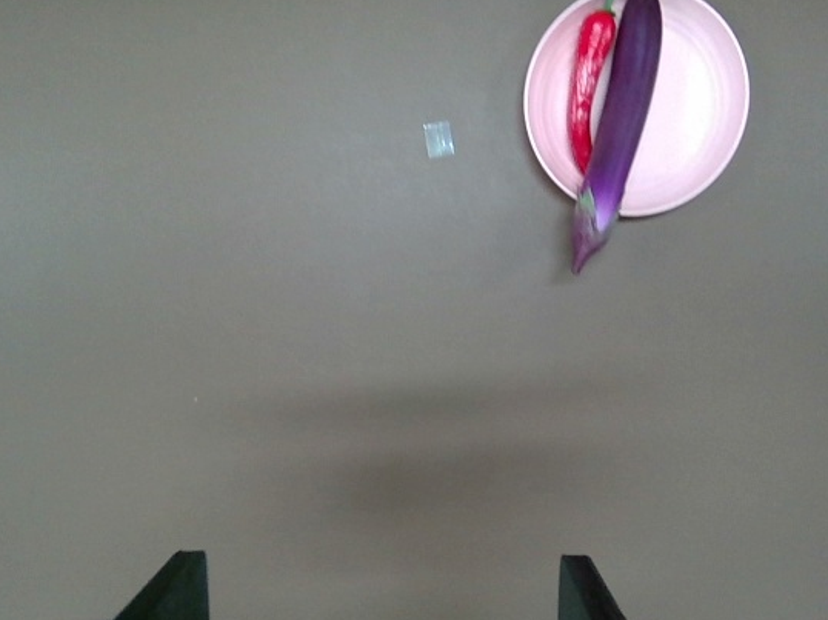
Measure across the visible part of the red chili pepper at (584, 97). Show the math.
Real span ~ 13.1 cm
Endpoints: (573, 156), (603, 4)
Apparent span = sqrt((603 - 573)**2 + (156 - 4)**2) = 155 px
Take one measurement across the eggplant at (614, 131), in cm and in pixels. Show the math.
Real span ~ 3.6 cm
Endpoints: (597, 127), (639, 137)
Apparent span = sqrt((639 - 597)**2 + (137 - 127)**2) = 43 px
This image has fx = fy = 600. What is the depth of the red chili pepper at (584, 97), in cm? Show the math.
Distance = focal length * real span / apparent span = 600 * 13.1 / 155 = 50.7 cm
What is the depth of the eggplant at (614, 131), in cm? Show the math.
Distance = focal length * real span / apparent span = 600 * 3.6 / 43 = 50.2 cm
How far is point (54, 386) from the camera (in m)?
0.599
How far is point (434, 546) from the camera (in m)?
0.607
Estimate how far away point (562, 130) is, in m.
0.545
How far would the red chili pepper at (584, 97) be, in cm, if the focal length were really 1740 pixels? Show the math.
Distance = focal length * real span / apparent span = 1740 * 13.1 / 155 = 147.1 cm
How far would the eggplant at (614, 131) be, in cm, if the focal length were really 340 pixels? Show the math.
Distance = focal length * real span / apparent span = 340 * 3.6 / 43 = 28.5 cm
